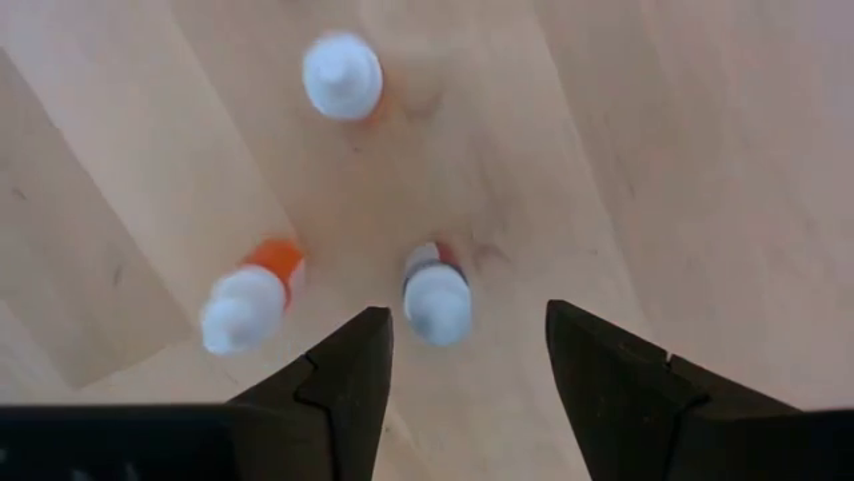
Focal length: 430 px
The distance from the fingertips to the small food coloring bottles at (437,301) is 1.2 centimeters.
